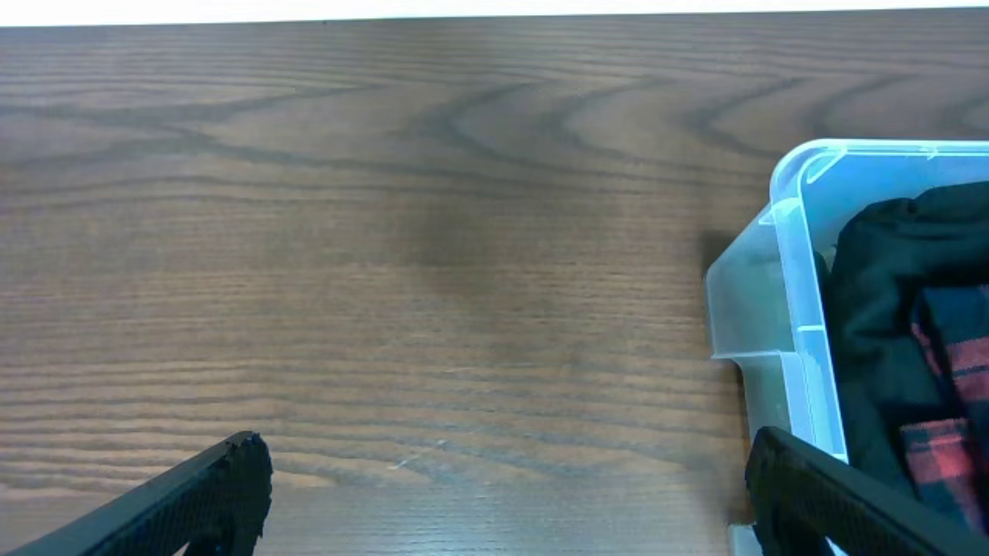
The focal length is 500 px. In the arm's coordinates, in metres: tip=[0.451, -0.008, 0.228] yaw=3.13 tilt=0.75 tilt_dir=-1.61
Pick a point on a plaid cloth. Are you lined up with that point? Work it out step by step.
Plaid cloth: at (946, 445)
Going straight down, the gripper lands at: (484, 438)
Gap right in the image ≈ 0.203 m
Gap up in the image ≈ -0.001 m
Image right, in the arm's axes = (cos(yaw), sin(yaw)) = (cos(3.13), sin(3.13)) = (-1.000, 0.012)
Image up, in the arm's axes = (-sin(yaw), cos(yaw)) = (-0.012, -1.000)
Move = gap right · image right + gap up · image up = 0.203 · (-1.000, 0.012) + (-0.001) · (-0.012, -1.000) = (-0.203, 0.003) m
Target = tip + move = (0.451, -0.008) + (-0.203, 0.003) = (0.248, -0.005) m
Distance to move = √((-0.203)² + 0.003²) = 0.203 m
Lined up (within 0.02 m)? 0.203 ≥ 0.02, so no
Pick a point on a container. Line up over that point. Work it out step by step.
Container: at (839, 175)
Going straight down, the gripper lands at: (484, 438)
Gap right in the image ≈ 0.167 m
Gap up in the image ≈ 0.122 m
Image right, in the arm's axes = (cos(yaw), sin(yaw)) = (cos(3.13), sin(3.13)) = (-1.000, 0.012)
Image up, in the arm's axes = (-sin(yaw), cos(yaw)) = (-0.012, -1.000)
Move = gap right · image right + gap up · image up = 0.167 · (-1.000, 0.012) + 0.122 · (-0.012, -1.000) = (-0.168, -0.120) m
Target = tip + move = (0.451, -0.008) + (-0.168, -0.120) = (0.283, -0.128) m
Distance to move = √((-0.168)² + (-0.120)²) = 0.206 m
Lined up to begin with (within 0.02 m)? 0.206 ≥ 0.02, so no
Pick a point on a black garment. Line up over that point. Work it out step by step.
Black garment: at (915, 240)
Going straight down, the gripper lands at: (484, 438)
Gap right in the image ≈ 0.222 m
Gap up in the image ≈ 0.100 m
Image right, in the arm's axes = (cos(yaw), sin(yaw)) = (cos(3.13), sin(3.13)) = (-1.000, 0.012)
Image up, in the arm's axes = (-sin(yaw), cos(yaw)) = (-0.012, -1.000)
Move = gap right · image right + gap up · image up = 0.222 · (-1.000, 0.012) + 0.100 · (-0.012, -1.000) = (-0.223, -0.097) m
Target = tip + move = (0.451, -0.008) + (-0.223, -0.097) = (0.228, -0.105) m
Distance to move = √((-0.223)² + (-0.097)²) = 0.243 m
Lined up to begin with (within 0.02 m)? 0.243 ≥ 0.02, so no
